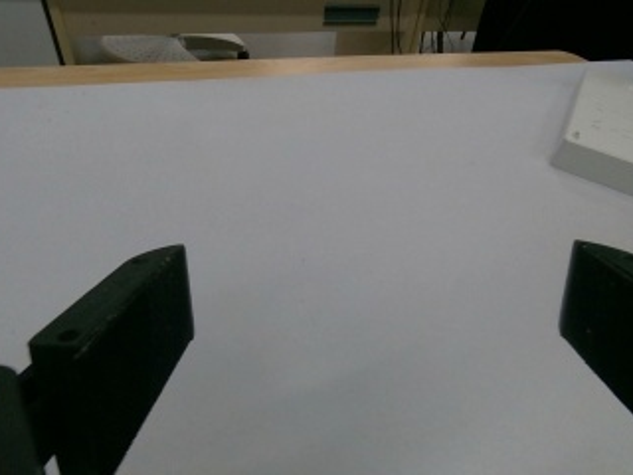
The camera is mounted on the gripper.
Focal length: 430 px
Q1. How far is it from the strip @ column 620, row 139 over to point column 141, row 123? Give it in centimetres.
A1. 36

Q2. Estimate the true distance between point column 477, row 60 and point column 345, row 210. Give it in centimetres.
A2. 43

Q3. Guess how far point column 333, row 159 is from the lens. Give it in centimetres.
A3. 30

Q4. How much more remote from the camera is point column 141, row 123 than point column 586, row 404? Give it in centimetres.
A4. 13

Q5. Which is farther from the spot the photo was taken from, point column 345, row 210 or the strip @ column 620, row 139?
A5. strip @ column 620, row 139

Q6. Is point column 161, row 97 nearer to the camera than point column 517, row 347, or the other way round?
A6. point column 517, row 347

